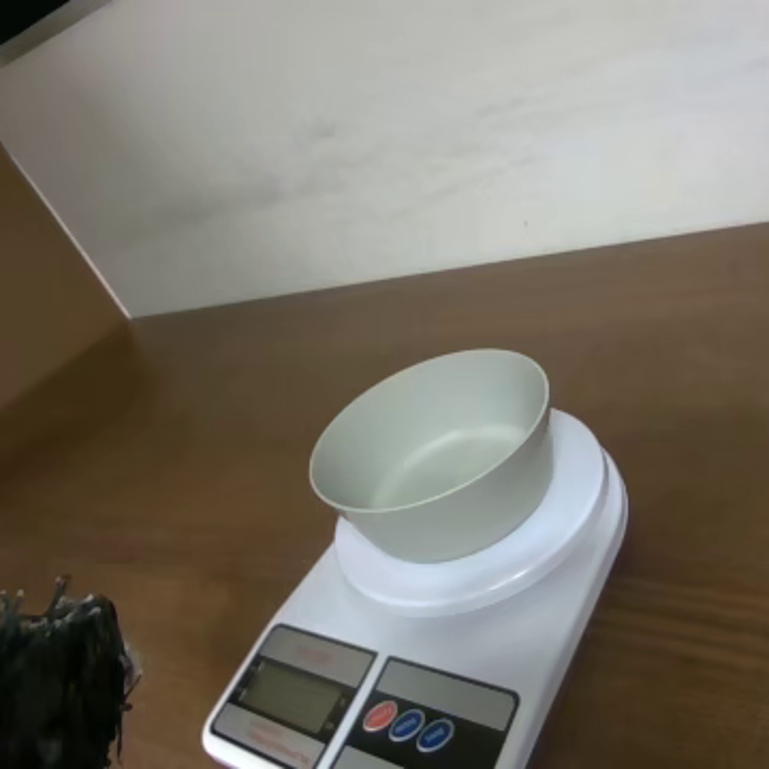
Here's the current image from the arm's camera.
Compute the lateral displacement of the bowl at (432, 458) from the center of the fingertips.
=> left by 0.8 inches
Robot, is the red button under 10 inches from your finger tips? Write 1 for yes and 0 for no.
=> 1
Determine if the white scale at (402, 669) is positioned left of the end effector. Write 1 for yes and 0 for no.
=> 1
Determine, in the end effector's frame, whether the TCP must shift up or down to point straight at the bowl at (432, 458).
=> down
